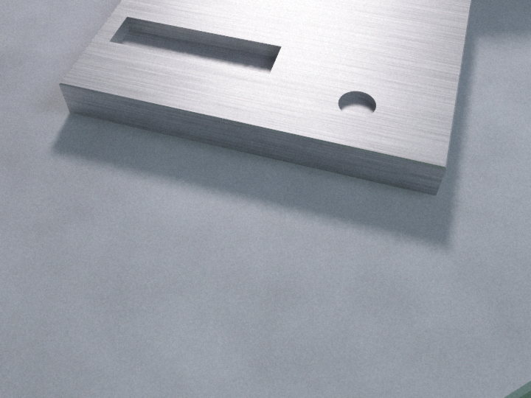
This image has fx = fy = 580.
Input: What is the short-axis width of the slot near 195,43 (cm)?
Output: 1.7cm
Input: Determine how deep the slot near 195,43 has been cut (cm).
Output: 0.6cm
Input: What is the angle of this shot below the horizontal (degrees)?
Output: 53°
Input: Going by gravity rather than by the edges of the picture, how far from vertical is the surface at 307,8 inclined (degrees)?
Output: 90°
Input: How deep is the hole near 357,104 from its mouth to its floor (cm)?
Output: 0.3cm
